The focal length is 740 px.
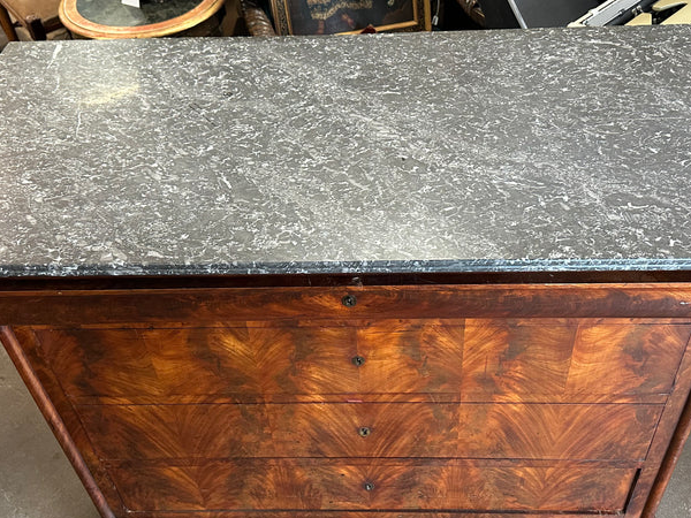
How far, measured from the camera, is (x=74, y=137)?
1.26m

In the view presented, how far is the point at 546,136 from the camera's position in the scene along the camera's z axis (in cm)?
120

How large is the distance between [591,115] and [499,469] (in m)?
0.68

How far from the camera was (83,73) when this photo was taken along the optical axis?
4.63ft

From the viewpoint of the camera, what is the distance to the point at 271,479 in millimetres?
1470

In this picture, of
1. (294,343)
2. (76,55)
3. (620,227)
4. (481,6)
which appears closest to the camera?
(620,227)

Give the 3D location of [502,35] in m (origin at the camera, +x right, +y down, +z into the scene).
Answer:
(0.31, -0.45, 1.46)

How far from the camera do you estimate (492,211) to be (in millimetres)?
1065

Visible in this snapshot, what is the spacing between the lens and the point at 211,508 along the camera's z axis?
1.55 m

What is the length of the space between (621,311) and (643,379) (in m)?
0.19

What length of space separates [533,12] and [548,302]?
4.48 ft

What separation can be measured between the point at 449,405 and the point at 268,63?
0.73 m

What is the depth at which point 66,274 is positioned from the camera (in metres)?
1.02

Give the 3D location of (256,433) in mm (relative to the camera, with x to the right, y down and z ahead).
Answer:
(-165, 324, 1370)

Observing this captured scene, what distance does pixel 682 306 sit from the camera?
1.08 metres

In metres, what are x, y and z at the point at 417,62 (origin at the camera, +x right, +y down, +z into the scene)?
(0.14, -0.37, 1.40)

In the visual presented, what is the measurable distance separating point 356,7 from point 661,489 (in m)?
1.76

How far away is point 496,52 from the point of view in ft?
4.64

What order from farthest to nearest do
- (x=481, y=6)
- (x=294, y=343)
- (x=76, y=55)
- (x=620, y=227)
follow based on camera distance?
(x=481, y=6), (x=76, y=55), (x=294, y=343), (x=620, y=227)

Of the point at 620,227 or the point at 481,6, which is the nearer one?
the point at 620,227

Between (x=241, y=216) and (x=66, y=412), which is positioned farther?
(x=66, y=412)

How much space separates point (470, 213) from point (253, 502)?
32.4 inches
